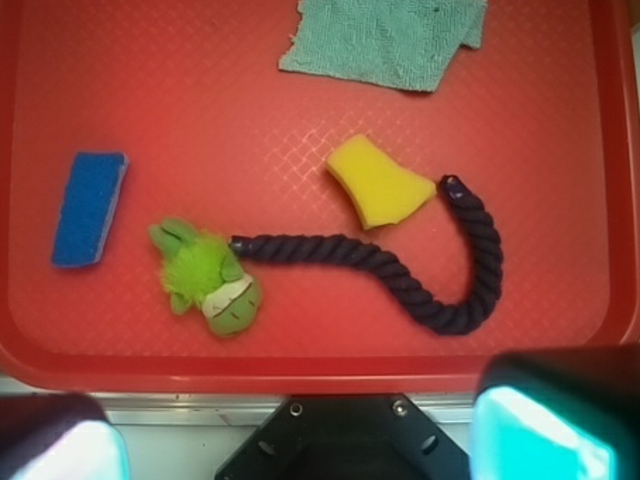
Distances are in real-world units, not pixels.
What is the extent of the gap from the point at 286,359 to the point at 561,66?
0.257 metres

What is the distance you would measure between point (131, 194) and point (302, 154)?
10.7 cm

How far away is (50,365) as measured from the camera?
0.854ft

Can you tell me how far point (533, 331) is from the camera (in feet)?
0.938

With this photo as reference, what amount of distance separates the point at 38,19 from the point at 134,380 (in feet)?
0.778

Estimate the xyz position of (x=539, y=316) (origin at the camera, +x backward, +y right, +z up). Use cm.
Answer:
(-28.7, 13.5, -4.7)

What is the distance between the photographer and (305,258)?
0.273 meters

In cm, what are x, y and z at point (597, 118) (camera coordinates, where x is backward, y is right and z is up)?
(-29.9, 18.1, 7.9)

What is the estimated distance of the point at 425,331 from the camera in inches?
11.05

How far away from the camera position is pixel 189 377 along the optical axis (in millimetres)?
257

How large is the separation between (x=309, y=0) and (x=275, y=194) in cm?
12.7

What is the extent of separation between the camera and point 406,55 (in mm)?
292

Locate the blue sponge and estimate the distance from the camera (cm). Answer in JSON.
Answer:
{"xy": [90, 209], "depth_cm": 26.6}

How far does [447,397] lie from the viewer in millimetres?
278

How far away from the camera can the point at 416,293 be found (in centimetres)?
27.3
